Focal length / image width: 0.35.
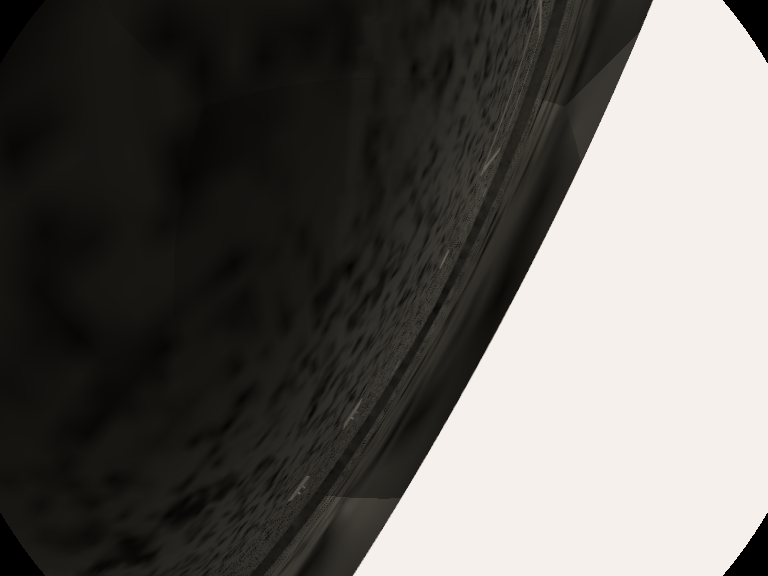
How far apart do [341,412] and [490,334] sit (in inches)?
18.01

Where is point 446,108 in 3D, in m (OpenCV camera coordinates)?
(0.044, -0.127, 0.157)

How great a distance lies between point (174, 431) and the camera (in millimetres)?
66

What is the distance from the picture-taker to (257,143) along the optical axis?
0.055 meters

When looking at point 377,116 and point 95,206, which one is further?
point 377,116

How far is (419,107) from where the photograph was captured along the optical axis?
4.78 inches

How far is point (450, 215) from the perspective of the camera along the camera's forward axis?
433mm

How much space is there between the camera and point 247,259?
0.241ft

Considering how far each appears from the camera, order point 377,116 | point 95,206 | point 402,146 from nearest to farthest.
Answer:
point 95,206
point 377,116
point 402,146

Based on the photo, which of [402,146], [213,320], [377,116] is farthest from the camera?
[402,146]

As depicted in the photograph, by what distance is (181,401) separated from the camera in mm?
67

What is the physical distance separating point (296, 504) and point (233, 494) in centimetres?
73.2

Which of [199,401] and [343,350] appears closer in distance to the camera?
[199,401]

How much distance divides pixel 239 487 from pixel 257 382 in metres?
0.123

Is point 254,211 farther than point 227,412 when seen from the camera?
No

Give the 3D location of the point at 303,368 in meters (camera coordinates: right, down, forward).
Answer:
(-0.051, 0.051, 0.161)

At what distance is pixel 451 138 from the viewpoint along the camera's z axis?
0.206 metres

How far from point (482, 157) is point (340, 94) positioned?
19.62 inches

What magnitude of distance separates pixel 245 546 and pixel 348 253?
0.532m

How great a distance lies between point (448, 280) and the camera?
2040mm

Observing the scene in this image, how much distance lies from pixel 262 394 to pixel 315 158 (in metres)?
0.115

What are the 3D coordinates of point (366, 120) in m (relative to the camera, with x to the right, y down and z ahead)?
(-0.007, -0.065, 0.090)

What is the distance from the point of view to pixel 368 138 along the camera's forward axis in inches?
3.87
